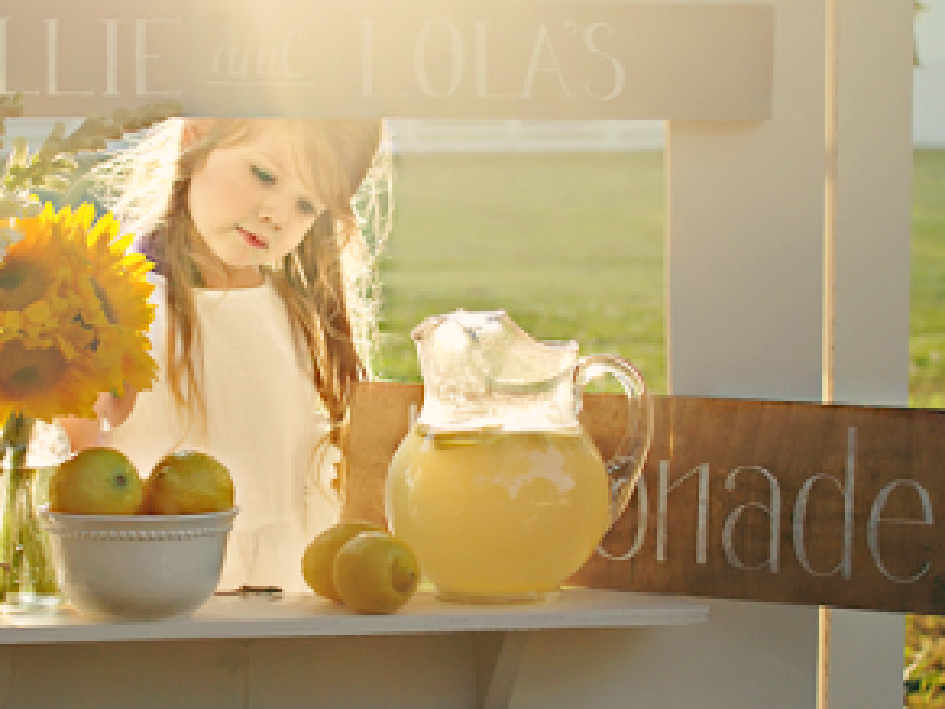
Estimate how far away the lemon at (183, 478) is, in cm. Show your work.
Edge pixels: (144, 482), (233, 482)
True size ≈ 10.2 cm
Size in the image = 233 − 144 = 89 px
Focal length ≈ 1820 px
Distance = focal length × true size / size in the image = 1820 × 10.2 / 89 = 208.6 cm
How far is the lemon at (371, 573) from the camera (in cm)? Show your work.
Edge pixels: (332, 572), (419, 572)
True size ≈ 10.0 cm
Size in the image = 419 − 332 = 87 px
Distance = focal length × true size / size in the image = 1820 × 10.0 / 87 = 209.2 cm
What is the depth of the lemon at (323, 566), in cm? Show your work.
Edge pixels: (359, 521), (318, 596)
True size ≈ 10.2 cm
Size in the image = √((359 − 318)² + (596 − 521)²) = 85 px
Distance = focal length × true size / size in the image = 1820 × 10.2 / 85 = 218.4 cm
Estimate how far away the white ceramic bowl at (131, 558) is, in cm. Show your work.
Edge pixels: (46, 525), (233, 524)
True size ≈ 21.1 cm
Size in the image = √((233 − 46)² + (525 − 524)²) = 187 px
Distance = focal length × true size / size in the image = 1820 × 21.1 / 187 = 205.4 cm
